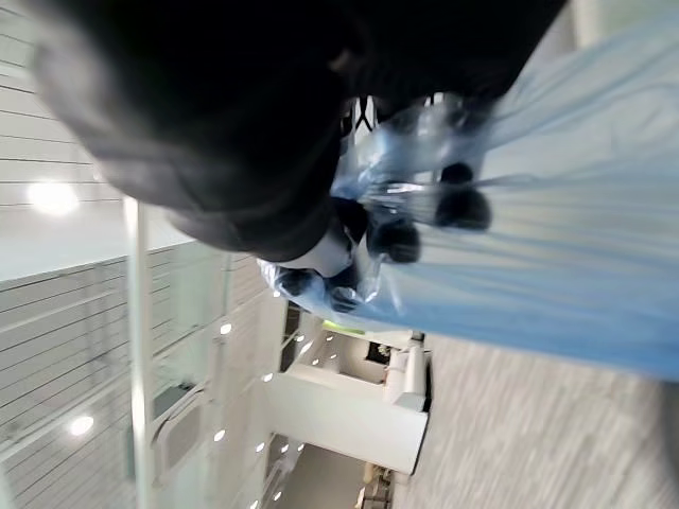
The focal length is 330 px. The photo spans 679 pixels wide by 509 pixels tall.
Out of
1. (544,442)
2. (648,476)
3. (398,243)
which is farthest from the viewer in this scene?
(544,442)

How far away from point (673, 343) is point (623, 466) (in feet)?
4.55

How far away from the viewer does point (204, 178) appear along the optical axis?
0.160 ft

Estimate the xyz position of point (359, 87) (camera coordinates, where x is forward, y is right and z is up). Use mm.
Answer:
(56, 6, 30)

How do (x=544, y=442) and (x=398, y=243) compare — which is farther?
(x=544, y=442)

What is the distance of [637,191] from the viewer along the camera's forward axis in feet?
0.32

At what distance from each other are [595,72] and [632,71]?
0.036 feet

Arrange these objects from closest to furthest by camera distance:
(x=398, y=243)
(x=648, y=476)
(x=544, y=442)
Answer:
(x=398, y=243)
(x=648, y=476)
(x=544, y=442)

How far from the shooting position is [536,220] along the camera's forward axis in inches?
4.13

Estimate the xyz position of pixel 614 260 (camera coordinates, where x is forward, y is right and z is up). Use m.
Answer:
(0.097, 0.084, 0.003)

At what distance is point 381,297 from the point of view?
0.372 ft

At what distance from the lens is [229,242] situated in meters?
0.06

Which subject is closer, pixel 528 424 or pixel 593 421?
pixel 593 421

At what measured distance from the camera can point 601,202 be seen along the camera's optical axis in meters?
0.10

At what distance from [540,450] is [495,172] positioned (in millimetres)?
1856

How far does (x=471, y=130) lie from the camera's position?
11.5 cm

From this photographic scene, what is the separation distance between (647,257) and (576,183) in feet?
0.09

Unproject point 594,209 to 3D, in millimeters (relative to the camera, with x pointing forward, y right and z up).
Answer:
(100, 81, 18)

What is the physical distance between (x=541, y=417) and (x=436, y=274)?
186.5cm

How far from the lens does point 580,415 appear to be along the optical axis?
1.29 meters

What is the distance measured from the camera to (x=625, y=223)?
0.10 metres

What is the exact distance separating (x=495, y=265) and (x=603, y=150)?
48 millimetres

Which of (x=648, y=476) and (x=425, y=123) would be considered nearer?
(x=425, y=123)
